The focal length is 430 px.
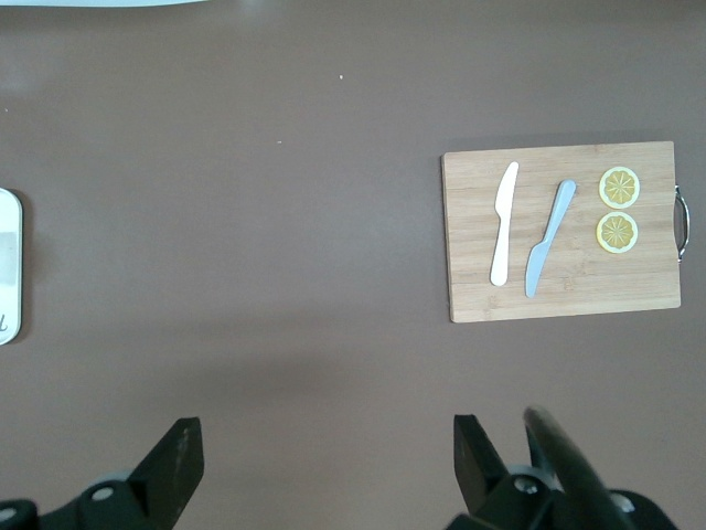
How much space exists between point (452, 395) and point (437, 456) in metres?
0.090

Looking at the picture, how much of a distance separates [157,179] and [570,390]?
66.1cm

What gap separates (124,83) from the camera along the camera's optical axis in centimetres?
59.6

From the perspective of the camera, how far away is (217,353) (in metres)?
0.601

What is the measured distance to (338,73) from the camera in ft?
1.971

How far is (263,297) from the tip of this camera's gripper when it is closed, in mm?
454

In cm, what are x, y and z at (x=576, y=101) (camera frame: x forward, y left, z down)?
(60.7, -31.6, -23.7)

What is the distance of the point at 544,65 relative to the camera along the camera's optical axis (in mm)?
605

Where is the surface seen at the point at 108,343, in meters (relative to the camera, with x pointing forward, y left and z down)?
(0.598, 0.349, 0.109)

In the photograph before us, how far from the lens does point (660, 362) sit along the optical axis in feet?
2.008

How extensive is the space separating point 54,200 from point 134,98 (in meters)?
0.182

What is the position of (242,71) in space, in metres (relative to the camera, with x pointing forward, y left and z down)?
(0.598, 0.160, -0.276)

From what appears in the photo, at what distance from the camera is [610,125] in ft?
1.994

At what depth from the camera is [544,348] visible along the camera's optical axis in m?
0.609

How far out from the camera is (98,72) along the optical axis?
23.42 inches

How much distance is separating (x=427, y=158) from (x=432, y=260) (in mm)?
144

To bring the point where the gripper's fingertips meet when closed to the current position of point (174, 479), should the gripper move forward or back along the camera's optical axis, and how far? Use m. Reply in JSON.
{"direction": "back", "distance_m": 0.038}

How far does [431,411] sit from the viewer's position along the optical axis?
606mm

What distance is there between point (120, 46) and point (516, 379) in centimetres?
73.2

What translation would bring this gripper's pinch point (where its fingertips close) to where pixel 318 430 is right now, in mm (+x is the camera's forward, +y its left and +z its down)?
(440, 42, 172)

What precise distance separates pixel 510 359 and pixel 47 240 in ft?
2.218

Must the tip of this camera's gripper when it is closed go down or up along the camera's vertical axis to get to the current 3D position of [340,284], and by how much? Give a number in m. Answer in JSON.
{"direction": "up", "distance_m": 0.035}
